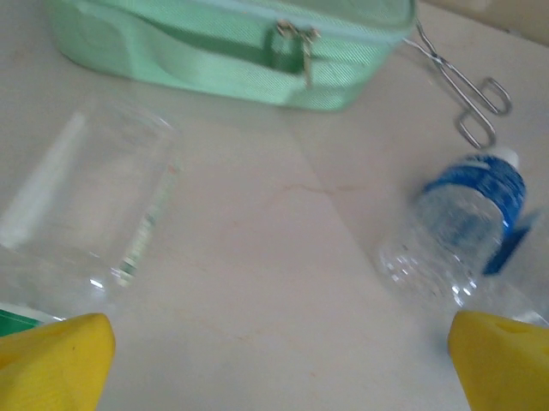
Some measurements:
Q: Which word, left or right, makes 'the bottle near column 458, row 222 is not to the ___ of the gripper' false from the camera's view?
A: Right
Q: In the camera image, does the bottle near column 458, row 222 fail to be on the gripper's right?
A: No
